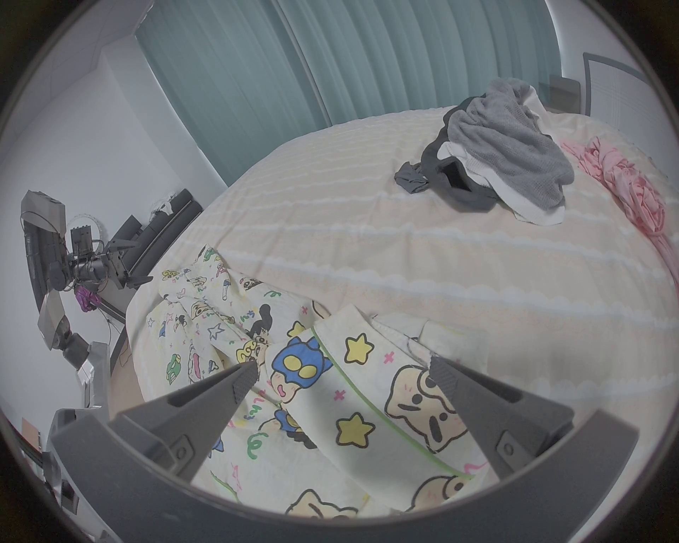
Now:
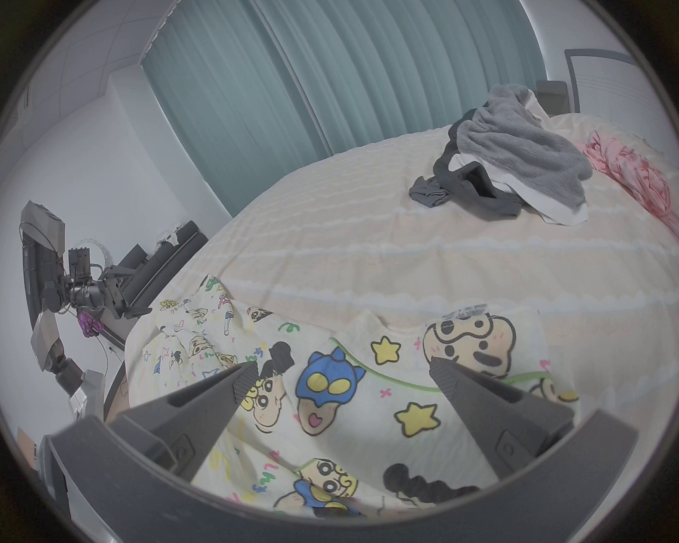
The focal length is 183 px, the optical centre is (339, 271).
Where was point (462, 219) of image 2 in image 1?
[436, 208]
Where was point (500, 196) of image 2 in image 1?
[476, 190]
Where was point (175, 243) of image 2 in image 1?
[169, 212]
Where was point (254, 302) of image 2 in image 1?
[248, 271]
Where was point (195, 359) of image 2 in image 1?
[198, 319]
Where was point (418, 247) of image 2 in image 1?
[391, 230]
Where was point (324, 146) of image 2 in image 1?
[323, 115]
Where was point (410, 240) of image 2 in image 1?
[385, 224]
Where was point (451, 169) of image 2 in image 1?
[439, 156]
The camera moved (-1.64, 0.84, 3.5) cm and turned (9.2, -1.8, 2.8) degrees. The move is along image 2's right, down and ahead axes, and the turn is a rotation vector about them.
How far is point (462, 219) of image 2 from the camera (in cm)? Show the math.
Match in image 1: (436, 208)
Lens distortion: too large to triangulate
Depth by eye ≈ 19.6 cm
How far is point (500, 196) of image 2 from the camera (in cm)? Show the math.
Match in image 1: (476, 190)
Lens distortion: too large to triangulate
Depth by eye ≈ 17.3 cm
